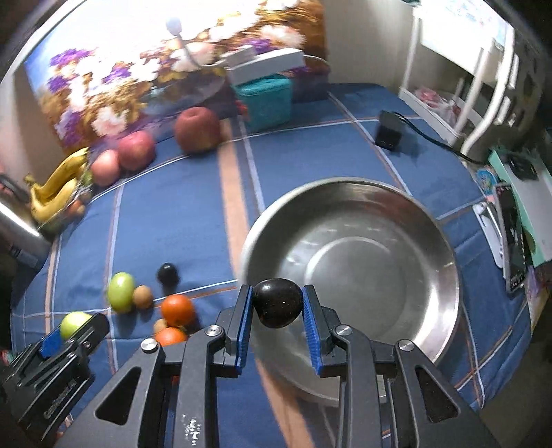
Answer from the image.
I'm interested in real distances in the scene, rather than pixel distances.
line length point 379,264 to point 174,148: 37.2 centimetres
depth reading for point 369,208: 23.0 centimetres
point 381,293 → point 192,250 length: 21.7 centimetres
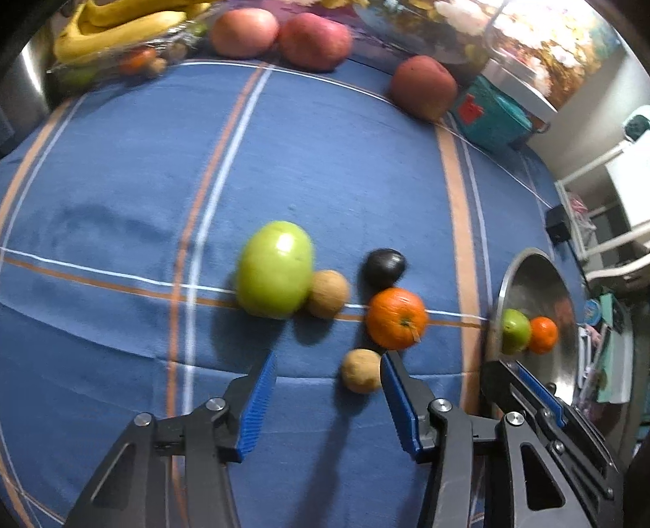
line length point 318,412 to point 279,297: 7.3 centimetres
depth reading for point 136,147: 14.0 centimetres
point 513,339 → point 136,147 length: 32.0 centimetres
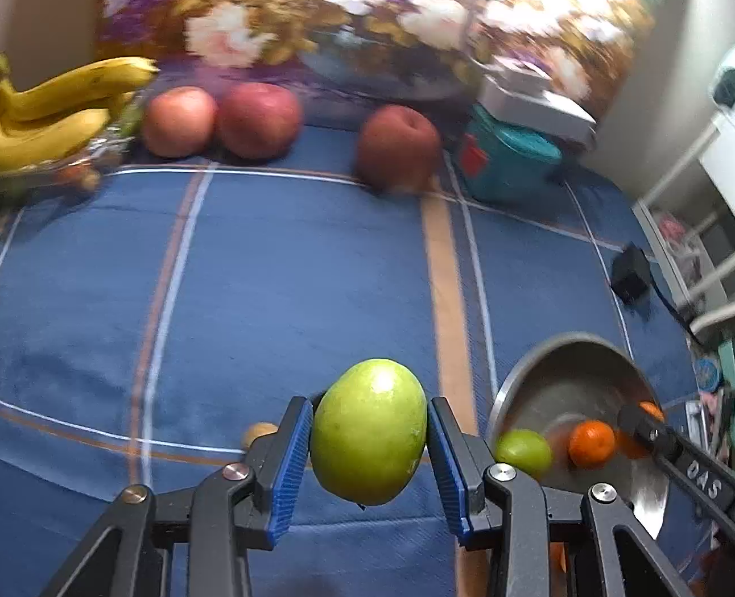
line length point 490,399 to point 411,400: 15.5 centimetres
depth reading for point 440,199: 31.9 centimetres
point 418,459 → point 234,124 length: 28.2 centimetres
